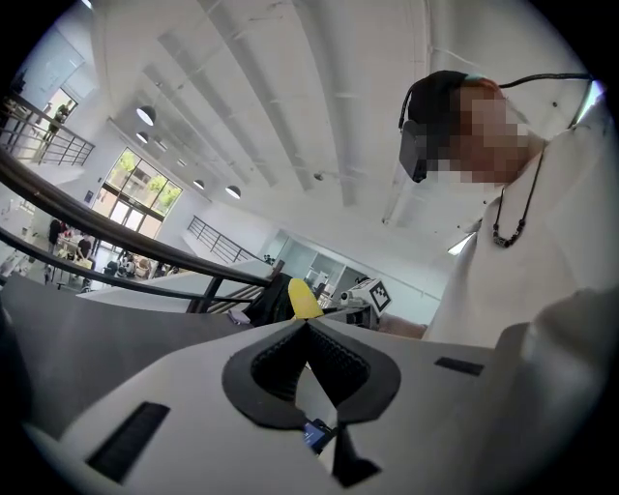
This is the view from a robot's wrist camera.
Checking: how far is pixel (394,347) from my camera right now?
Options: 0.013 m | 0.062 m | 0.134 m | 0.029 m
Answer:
0.062 m
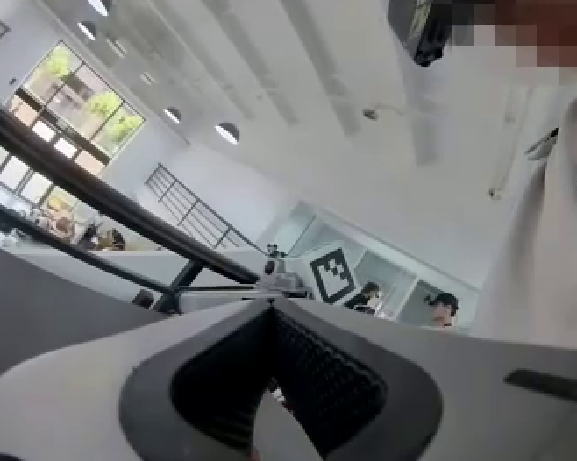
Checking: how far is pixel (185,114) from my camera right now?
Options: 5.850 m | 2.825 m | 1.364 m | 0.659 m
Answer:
5.850 m
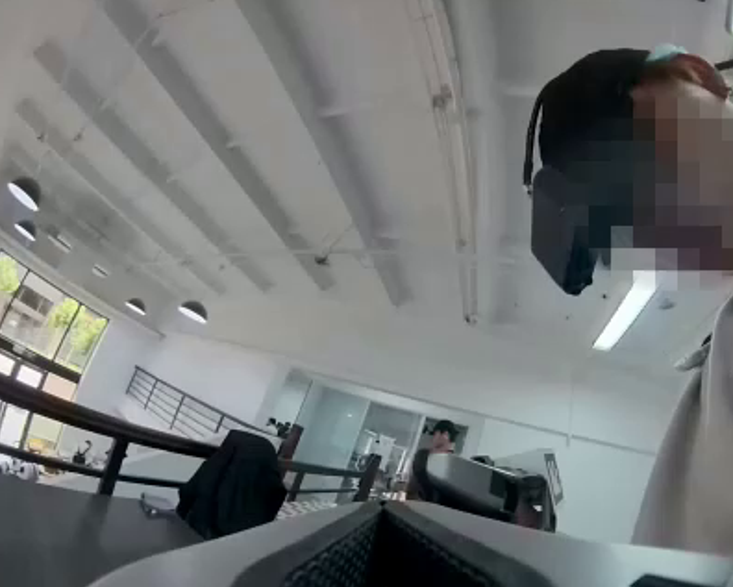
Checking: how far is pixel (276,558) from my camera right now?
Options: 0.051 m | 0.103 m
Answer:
0.051 m
